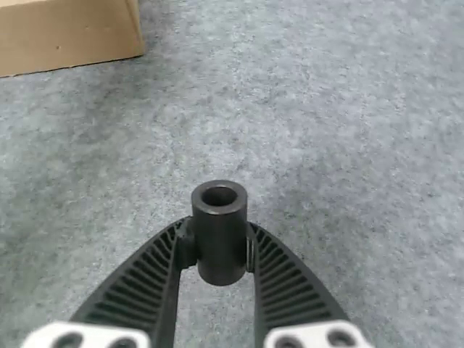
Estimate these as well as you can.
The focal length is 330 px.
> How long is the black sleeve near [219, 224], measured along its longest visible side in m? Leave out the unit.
0.042
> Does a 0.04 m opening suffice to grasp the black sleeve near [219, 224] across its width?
Yes
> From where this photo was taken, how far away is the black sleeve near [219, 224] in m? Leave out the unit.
0.111
